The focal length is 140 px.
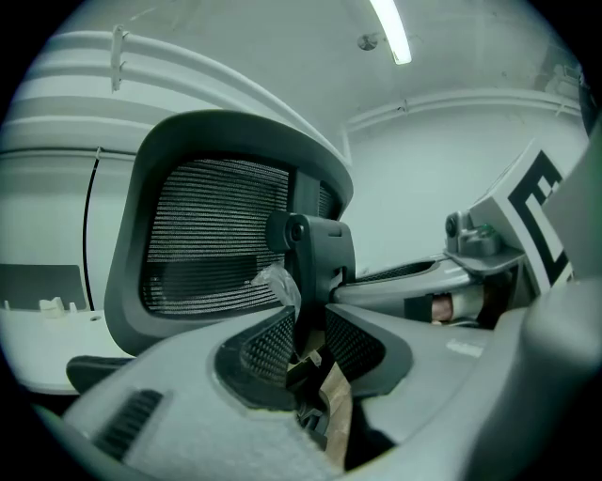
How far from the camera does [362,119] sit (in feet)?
5.086

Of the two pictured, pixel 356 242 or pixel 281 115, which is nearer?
pixel 281 115

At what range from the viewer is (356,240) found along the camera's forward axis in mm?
1986

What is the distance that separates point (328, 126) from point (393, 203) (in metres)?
1.506

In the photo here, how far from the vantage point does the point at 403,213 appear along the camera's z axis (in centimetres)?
157.4

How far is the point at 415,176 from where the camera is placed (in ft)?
4.737

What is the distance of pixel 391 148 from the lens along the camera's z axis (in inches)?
63.04

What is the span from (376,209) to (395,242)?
0.519 metres

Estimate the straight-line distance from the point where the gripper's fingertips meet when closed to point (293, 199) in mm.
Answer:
94

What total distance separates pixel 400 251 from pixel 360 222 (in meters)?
0.667

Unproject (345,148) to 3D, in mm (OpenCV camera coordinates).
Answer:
(558, -1190, 1632)

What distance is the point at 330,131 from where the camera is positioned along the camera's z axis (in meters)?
1.904

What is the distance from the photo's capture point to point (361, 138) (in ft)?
6.144

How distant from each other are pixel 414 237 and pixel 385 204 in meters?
0.569

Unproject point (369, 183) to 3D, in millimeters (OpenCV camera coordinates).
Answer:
(944, -800, 1843)

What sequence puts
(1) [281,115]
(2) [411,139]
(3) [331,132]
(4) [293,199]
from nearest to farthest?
1. (4) [293,199]
2. (1) [281,115]
3. (2) [411,139]
4. (3) [331,132]

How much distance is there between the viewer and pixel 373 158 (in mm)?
1777

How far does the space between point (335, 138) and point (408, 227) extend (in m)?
1.641

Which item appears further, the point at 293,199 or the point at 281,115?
the point at 281,115

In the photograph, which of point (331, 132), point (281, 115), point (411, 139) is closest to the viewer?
point (281, 115)

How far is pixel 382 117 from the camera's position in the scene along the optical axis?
4.737ft

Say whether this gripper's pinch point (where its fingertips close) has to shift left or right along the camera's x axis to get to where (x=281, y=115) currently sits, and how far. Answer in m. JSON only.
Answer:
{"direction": "left", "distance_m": 0.158}

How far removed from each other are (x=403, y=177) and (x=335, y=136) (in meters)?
1.150

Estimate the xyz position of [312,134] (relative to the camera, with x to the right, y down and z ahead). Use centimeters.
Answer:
(8.2, -89.0, 104.1)

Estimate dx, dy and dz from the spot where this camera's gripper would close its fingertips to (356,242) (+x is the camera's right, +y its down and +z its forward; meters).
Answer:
(0.761, -0.005, 1.876)
